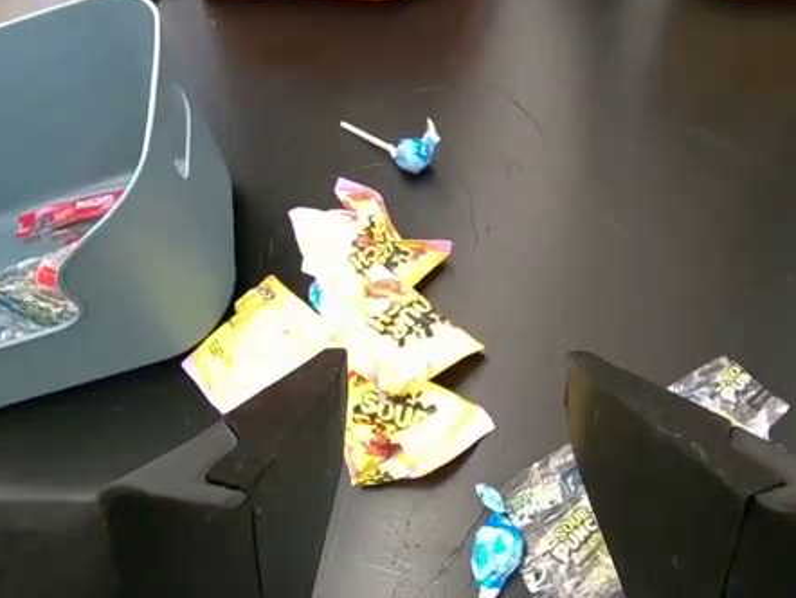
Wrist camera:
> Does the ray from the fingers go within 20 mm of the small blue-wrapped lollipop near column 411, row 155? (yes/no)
yes
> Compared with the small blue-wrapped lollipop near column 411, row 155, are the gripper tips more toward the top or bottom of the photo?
The gripper tips are nearer the bottom of the photo than the small blue-wrapped lollipop near column 411, row 155.
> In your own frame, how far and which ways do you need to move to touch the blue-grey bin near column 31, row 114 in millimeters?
Travel 246 mm left, 29 mm up and 281 mm forward.
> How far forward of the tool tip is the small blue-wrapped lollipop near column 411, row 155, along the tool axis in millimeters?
Roughly 262 mm.
